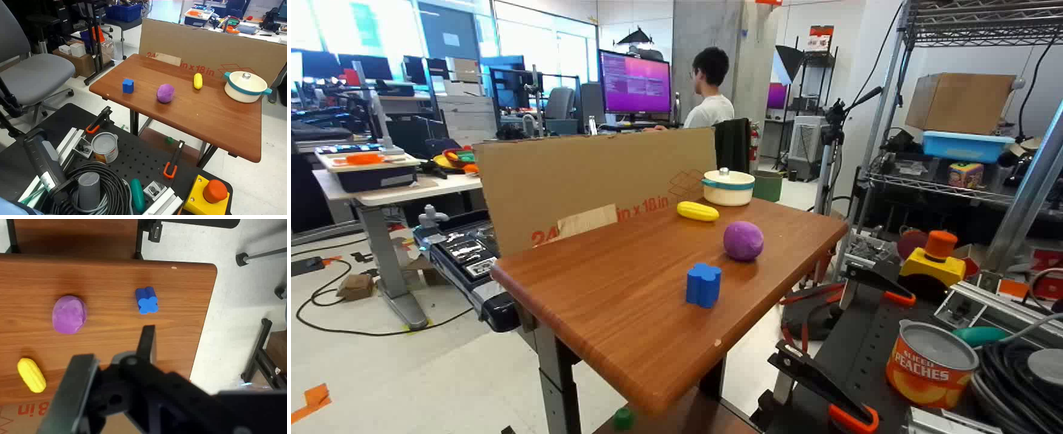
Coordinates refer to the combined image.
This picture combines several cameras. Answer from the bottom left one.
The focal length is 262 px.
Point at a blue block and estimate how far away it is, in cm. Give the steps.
Position in the image: (147, 300)
Edge pixels: (137, 302), (157, 298)
Apparent size = sqrt((157 - 137)**2 + (302 - 298)**2) = 20 px
Physical size ~ 3.7 cm
Depth = focal length * physical size / apparent size = 262 * 3.7 / 20 = 48.5 cm
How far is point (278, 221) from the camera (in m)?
1.254
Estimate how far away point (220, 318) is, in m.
1.493
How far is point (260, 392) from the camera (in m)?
0.097
